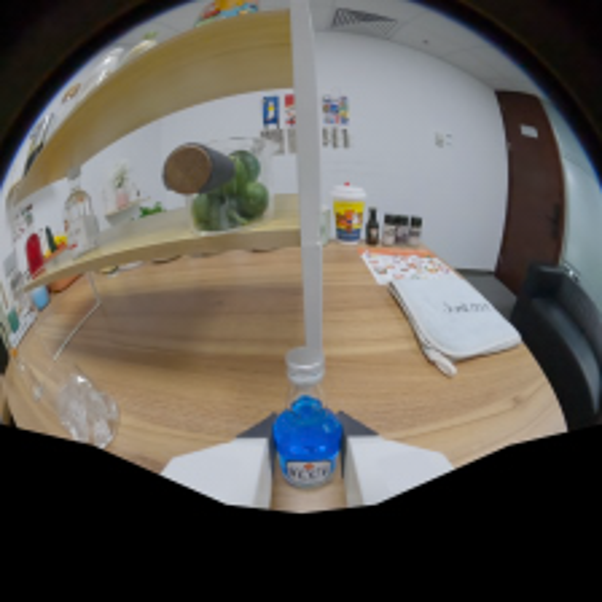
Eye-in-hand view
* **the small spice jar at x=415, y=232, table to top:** 7.5 cm
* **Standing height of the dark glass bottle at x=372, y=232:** 6.5 cm
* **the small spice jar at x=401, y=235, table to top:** 7.7 cm
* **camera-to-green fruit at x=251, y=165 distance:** 11.4 cm
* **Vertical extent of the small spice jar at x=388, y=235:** 7.7 cm
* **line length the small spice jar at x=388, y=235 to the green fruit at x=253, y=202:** 51.7 cm
